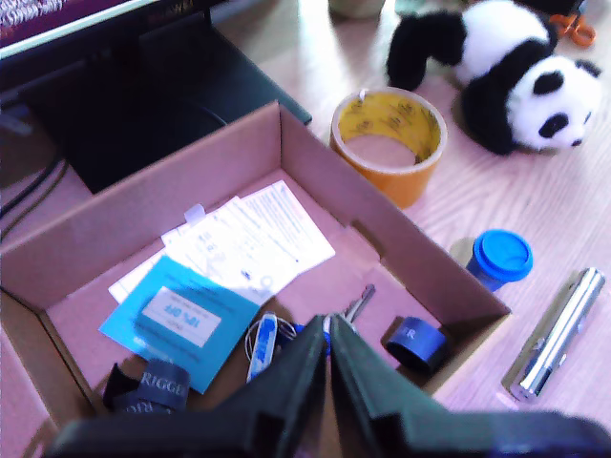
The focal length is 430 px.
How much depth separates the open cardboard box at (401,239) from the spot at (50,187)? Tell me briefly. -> It's 5.3 cm farther away.
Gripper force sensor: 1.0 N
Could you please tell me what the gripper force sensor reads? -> 1.0 N
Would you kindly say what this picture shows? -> It shows a robot's gripper over an open box of assorted small items on a table, with a toy panda and a roll of tape nearby.
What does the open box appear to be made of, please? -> Brown cardboard
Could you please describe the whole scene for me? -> An open cardboard box sits on a light wooden table, holding white papers, a blue packet with a white label, and several small items. Around it on the table are a roll of tape, a blue-capped container, a shiny metallic cylinder and a black-and-white panda plush. A dark monitor stand is behind the box, and the dark gripper fingers reach in from the bottom of the view.
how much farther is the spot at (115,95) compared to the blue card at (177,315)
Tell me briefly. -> It's 9.2 cm farther away.
